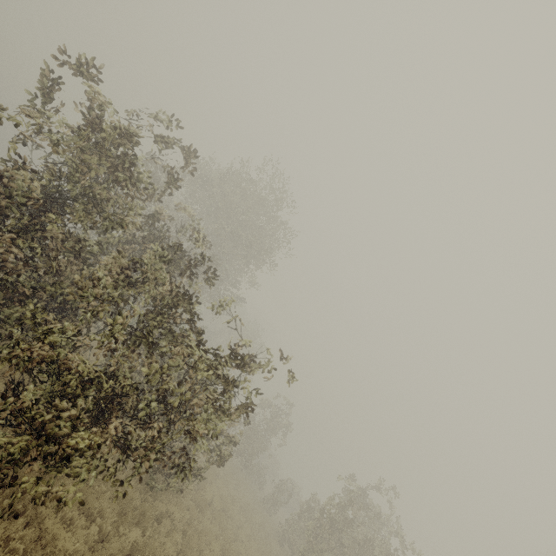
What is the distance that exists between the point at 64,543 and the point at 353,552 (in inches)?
666

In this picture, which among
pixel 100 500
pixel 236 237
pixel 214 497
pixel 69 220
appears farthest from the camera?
pixel 236 237

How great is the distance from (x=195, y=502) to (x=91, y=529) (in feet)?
24.4

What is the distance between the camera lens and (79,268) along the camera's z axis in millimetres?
8219

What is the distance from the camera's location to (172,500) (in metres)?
10.7

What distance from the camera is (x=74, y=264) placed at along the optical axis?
8.16 m

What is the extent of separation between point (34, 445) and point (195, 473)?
695 centimetres

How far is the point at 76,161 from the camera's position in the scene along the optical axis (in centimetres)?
662

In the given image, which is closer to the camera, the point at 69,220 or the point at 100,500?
the point at 69,220

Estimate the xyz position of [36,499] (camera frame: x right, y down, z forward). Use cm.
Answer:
(-348, 319, 402)

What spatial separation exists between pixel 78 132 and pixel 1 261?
3.38 m

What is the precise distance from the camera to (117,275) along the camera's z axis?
5.84 metres

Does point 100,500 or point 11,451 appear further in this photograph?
point 100,500

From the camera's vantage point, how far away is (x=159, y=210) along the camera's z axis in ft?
31.7

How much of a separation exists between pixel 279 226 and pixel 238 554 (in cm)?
1867

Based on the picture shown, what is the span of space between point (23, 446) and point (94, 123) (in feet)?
20.8

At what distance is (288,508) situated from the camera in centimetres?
3112

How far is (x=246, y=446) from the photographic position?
24.2m

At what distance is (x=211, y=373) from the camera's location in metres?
5.64

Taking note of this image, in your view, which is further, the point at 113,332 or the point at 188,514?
the point at 188,514

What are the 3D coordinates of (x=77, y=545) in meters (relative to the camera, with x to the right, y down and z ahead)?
(-4.11, 5.48, 5.70)

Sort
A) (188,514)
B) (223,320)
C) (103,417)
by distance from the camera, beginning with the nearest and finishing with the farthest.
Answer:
(103,417)
(188,514)
(223,320)
